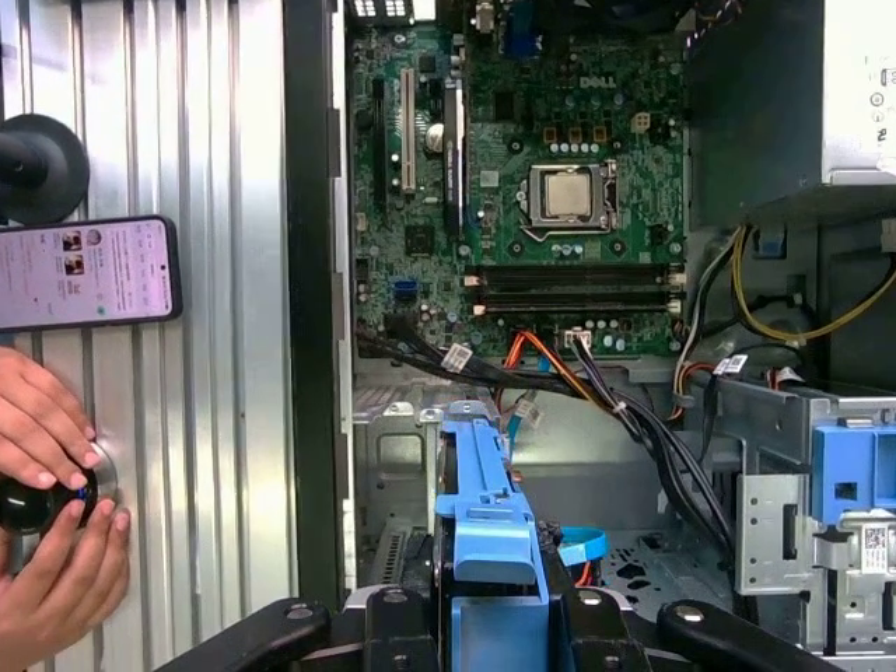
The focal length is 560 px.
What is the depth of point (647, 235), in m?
0.41
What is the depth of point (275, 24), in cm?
41.7
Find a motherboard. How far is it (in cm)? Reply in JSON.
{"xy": [518, 157], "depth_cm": 40.6}
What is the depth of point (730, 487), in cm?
42.8
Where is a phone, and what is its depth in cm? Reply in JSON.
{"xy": [104, 272], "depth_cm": 41.4}
